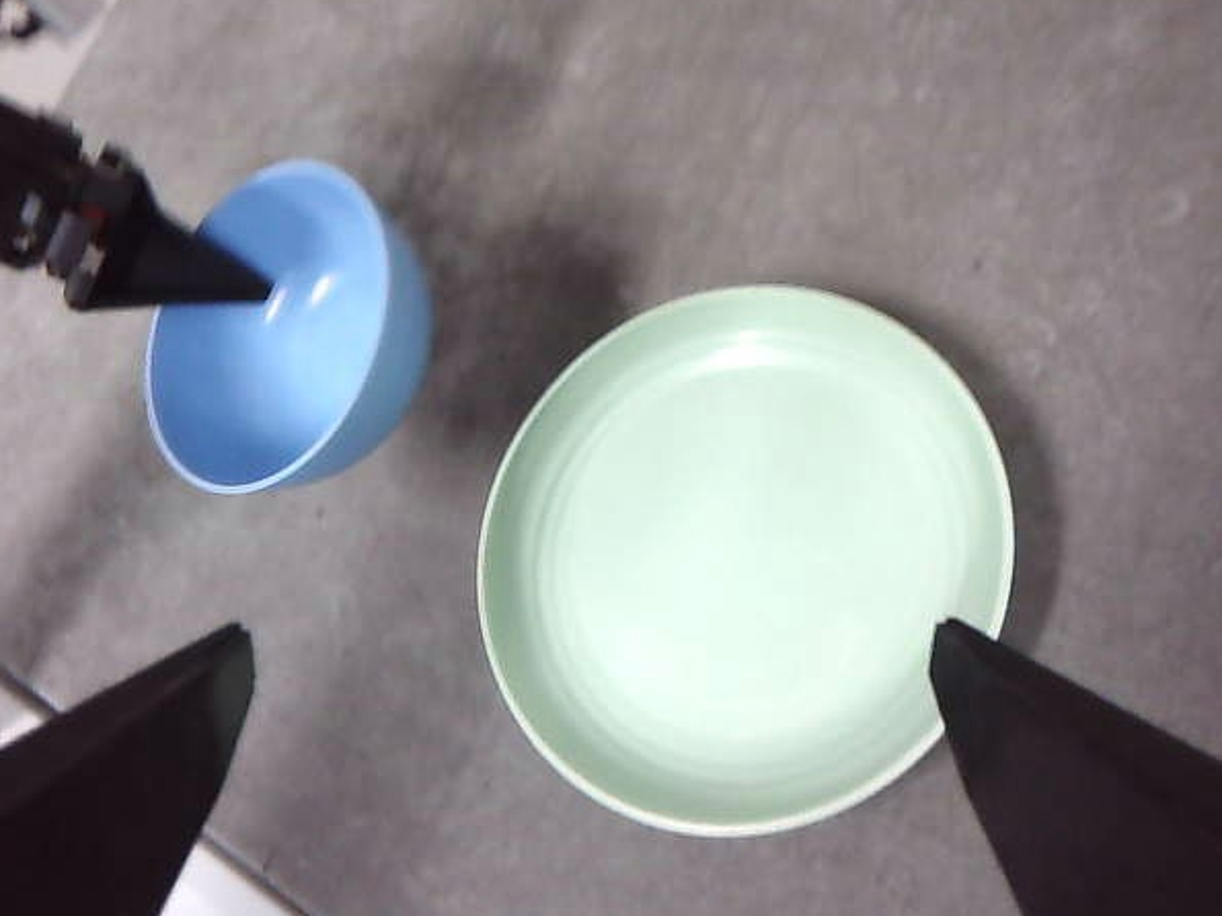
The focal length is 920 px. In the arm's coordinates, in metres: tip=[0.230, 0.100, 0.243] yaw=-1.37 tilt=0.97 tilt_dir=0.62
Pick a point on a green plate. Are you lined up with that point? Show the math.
Green plate: at (746, 504)
Going straight down, the gripper lands at: (938, 808)
Error right in the picture ≈ -0.050 m
Error up in the picture ≈ 0.109 m
Picture right, in the arm's axes = (cos(yaw), sin(yaw)) = (cos(-1.37), sin(-1.37)) = (0.199, -0.980)
Picture up, in the arm's axes = (-sin(yaw), cos(yaw)) = (0.980, 0.199)
Move = error right * picture right + error up * picture up = -0.050 * (0.199, -0.980) + 0.109 * (0.980, 0.199) = (0.097, 0.071) m
Goal = tip + move = (0.230, 0.100) + (0.097, 0.071) = (0.327, 0.171) m
Distance to move = sqrt(0.097^2 + 0.071^2) = 0.120 m
Lined up (within 0.02 m)? 0.120 >= 0.02, so no
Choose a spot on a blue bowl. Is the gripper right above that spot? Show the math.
Blue bowl: at (272, 391)
Going straight down, the gripper lands at: (938, 808)
Error right in the picture ≈ -0.242 m
Error up in the picture ≈ 0.175 m
Picture right, in the arm's axes = (cos(yaw), sin(yaw)) = (cos(-1.37), sin(-1.37)) = (0.199, -0.980)
Picture up, in the arm's axes = (-sin(yaw), cos(yaw)) = (0.980, 0.199)
Move = error right * picture right + error up * picture up = -0.242 * (0.199, -0.980) + 0.175 * (0.980, 0.199) = (0.123, 0.272) m
Goal = tip + move = (0.230, 0.100) + (0.123, 0.272) = (0.353, 0.372) m
Distance to move = sqrt(0.123^2 + 0.272^2) = 0.299 m
Lined up (within 0.02 m)? 0.299 >= 0.02, so no
